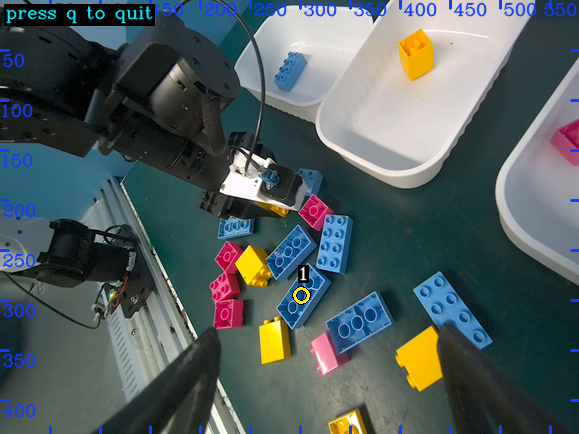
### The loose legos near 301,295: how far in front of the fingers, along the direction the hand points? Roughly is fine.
Approx. 6 in

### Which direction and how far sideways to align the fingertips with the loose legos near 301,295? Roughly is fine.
Left 1 in

